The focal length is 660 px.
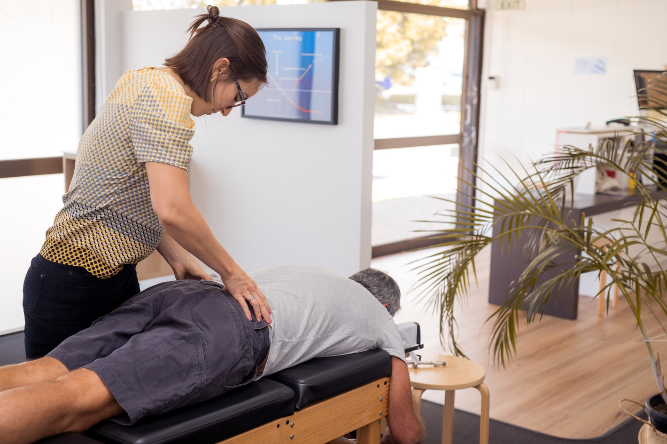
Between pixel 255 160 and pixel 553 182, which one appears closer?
pixel 553 182

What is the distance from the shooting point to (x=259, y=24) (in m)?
3.26

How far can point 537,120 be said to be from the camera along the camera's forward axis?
5.59m

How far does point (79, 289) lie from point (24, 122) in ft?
7.31

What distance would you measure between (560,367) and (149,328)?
2210 millimetres

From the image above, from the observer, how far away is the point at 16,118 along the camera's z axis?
11.1 ft

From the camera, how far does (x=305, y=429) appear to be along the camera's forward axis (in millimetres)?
1618

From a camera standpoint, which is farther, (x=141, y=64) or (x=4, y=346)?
(x=141, y=64)

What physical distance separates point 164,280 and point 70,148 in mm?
929

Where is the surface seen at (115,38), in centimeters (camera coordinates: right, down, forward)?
(-124, -105, 379)

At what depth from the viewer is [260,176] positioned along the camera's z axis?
3.37 m

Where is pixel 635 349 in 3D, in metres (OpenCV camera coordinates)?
(1.54, 0.65, 3.39)

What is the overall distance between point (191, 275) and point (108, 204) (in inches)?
16.5

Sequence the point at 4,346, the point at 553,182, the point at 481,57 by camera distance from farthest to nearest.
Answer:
the point at 481,57 > the point at 4,346 > the point at 553,182

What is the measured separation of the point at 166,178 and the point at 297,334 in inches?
20.2

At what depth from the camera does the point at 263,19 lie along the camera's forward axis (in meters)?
3.24

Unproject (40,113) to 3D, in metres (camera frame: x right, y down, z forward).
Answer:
(-1.54, -0.57, 3.50)

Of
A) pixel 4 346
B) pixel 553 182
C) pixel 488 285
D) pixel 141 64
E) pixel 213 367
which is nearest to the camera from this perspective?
pixel 213 367

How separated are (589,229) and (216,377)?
1230mm

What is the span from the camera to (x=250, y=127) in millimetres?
3385

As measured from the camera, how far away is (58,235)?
1518 mm

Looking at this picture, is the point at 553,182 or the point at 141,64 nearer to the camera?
the point at 553,182

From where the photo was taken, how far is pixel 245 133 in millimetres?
3414
